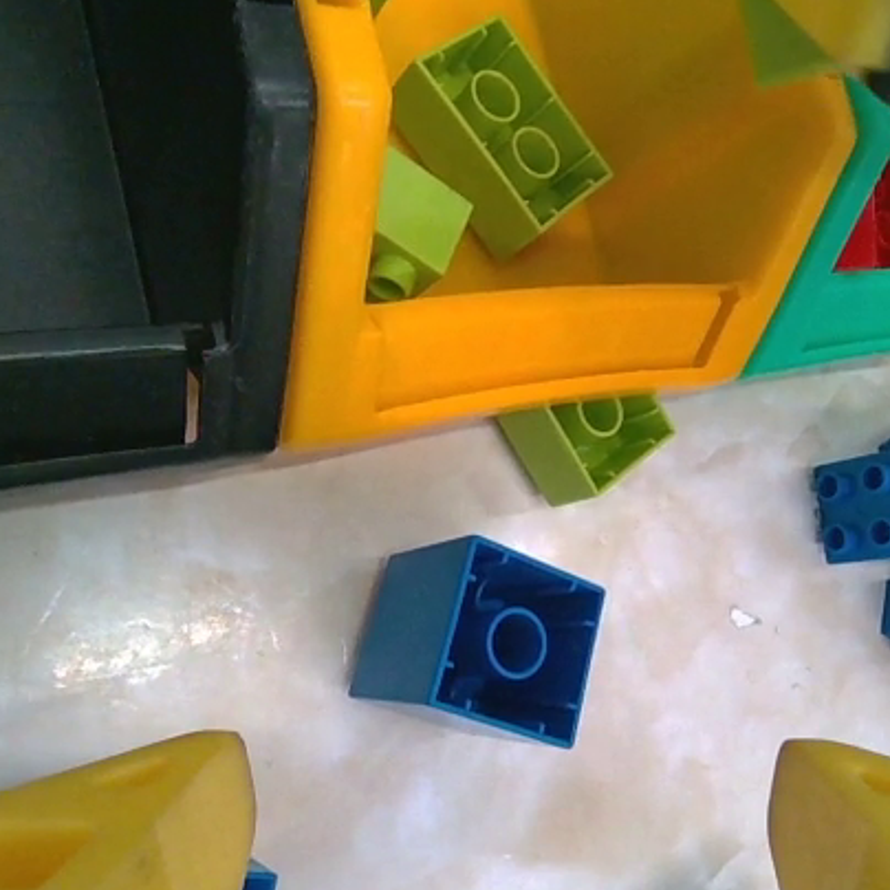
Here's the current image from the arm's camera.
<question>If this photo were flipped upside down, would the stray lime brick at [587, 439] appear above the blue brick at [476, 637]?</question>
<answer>no</answer>
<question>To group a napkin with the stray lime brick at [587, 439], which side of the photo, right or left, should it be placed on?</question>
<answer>right</answer>
